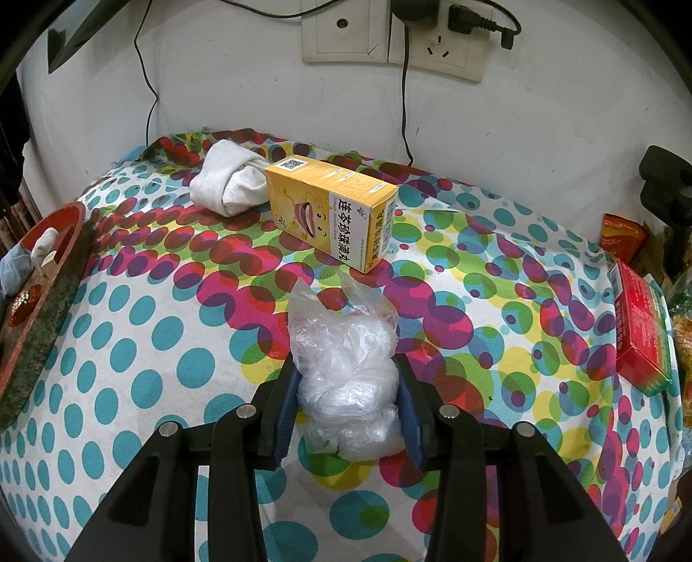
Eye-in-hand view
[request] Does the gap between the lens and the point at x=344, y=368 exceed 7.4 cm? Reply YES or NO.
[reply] YES
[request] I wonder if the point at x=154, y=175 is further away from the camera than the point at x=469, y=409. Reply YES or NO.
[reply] YES
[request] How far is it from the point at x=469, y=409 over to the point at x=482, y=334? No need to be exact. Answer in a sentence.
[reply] Measured point to point, the point at x=469, y=409 and the point at x=482, y=334 are 5 cm apart.
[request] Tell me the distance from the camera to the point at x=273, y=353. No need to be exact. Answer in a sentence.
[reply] The camera sees the point at x=273, y=353 at a depth of 13 cm.
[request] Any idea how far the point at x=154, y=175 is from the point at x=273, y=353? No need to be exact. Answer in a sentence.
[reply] Measured point to point, the point at x=154, y=175 and the point at x=273, y=353 are 31 cm apart.
